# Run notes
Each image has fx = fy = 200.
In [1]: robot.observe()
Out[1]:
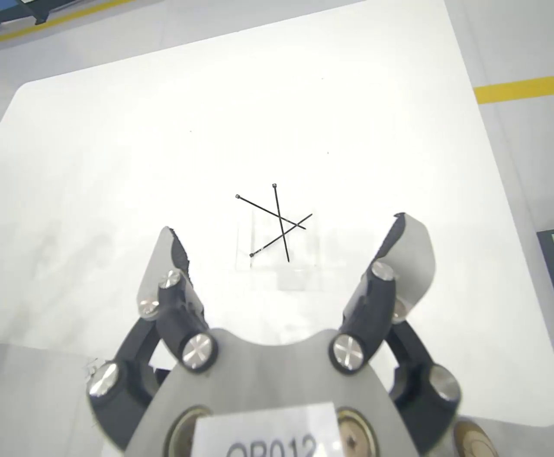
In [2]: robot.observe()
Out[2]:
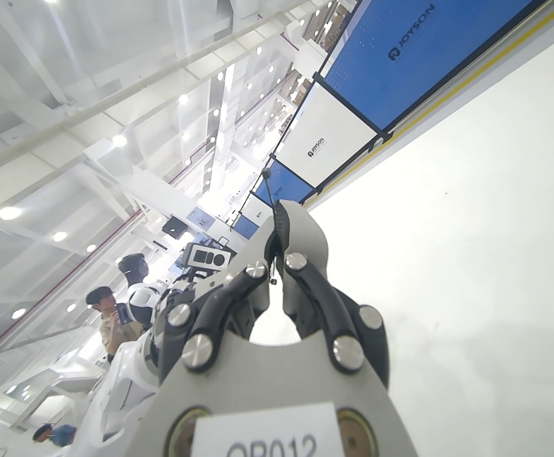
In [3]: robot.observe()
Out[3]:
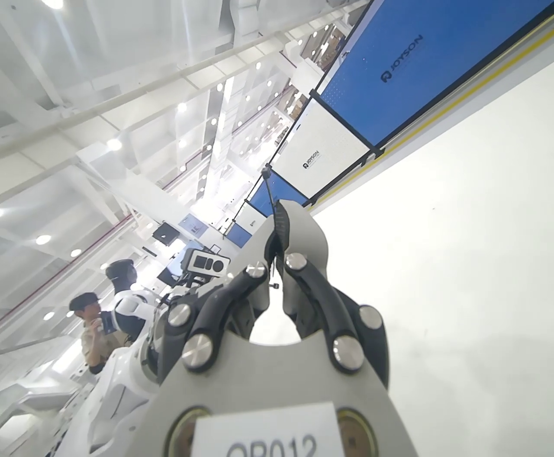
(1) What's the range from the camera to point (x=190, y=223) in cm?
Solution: 335 centimetres
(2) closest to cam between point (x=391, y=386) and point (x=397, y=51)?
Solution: Point (x=391, y=386)
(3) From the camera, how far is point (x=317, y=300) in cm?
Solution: 7 centimetres
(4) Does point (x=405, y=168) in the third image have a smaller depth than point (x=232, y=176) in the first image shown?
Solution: No
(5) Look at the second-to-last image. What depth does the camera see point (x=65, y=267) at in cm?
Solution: 371 centimetres
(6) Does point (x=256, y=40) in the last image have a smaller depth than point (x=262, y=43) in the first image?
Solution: No
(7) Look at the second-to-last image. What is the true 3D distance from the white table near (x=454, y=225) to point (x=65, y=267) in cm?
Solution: 578 centimetres
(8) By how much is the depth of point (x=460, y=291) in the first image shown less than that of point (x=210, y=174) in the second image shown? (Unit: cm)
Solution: 541 centimetres
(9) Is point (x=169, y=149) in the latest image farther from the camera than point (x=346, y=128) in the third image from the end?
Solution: Yes
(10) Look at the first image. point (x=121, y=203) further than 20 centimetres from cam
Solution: Yes
